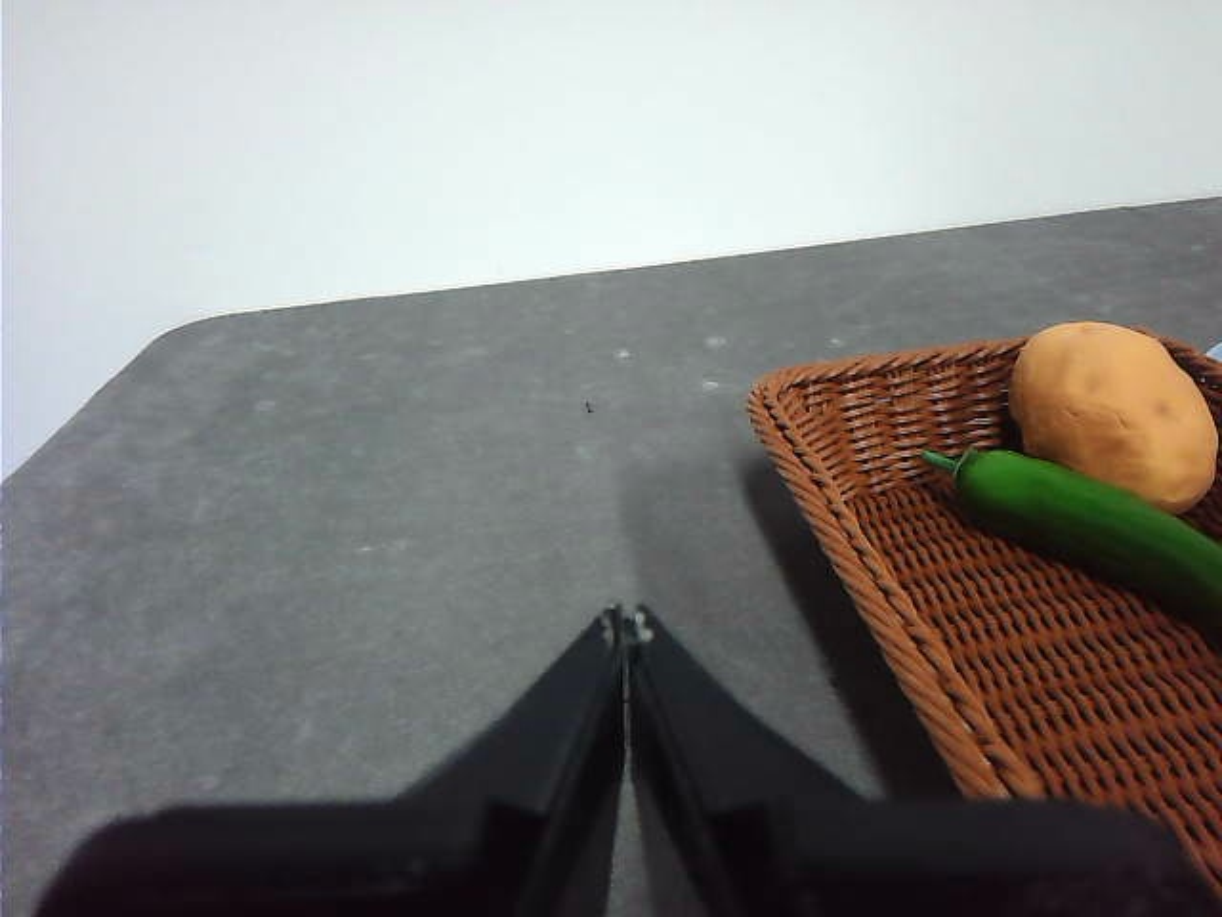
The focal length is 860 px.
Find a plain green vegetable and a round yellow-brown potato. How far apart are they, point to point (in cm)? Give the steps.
Plain green vegetable: at (1062, 514), depth ~ 32.5 cm
Round yellow-brown potato: at (1104, 405), depth ~ 33.2 cm
Offset in the image plane ~ 4.5 cm
Depth offset = 33.2 - 32.5 = 0.7 cm
Total distance = sqrt(offset in the image plane**2 + depth offset**2) = sqrt(4.5**2 + 0.7**2) = 4.6 cm
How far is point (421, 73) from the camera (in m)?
0.69
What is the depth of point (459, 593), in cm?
37.4
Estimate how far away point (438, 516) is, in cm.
43.2
